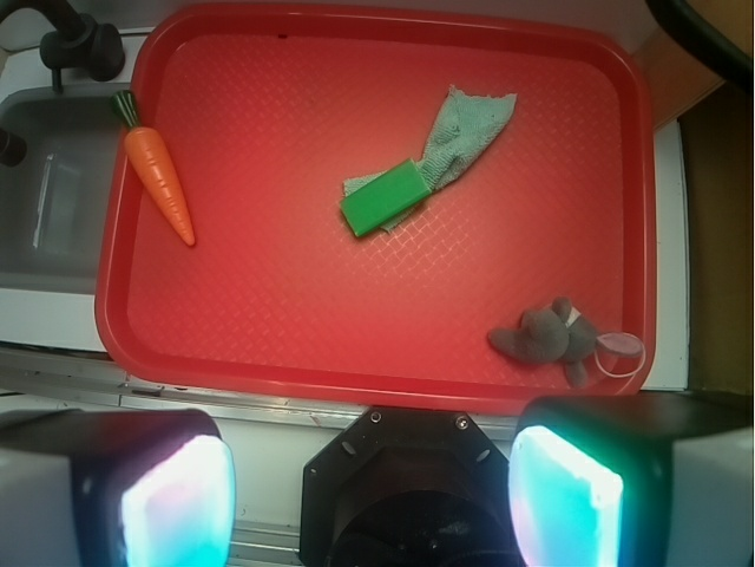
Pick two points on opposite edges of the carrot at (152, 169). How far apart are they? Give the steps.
Actual size ≈ 2.9 cm
Opposite edges: (138, 177), (171, 160)
Apparent size = sqrt((171 - 138)^2 + (177 - 160)^2) = 37 px
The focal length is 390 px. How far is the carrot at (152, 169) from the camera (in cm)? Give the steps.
Distance from the camera = focal length * actual size / apparent size = 390 * 2.9 / 37 = 30.6 cm
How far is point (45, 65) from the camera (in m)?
0.305
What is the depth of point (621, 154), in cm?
32.2
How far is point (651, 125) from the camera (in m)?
0.309
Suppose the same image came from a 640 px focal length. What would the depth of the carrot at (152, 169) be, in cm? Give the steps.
Distance from the camera = focal length * actual size / apparent size = 640 * 2.9 / 37 = 50.2 cm
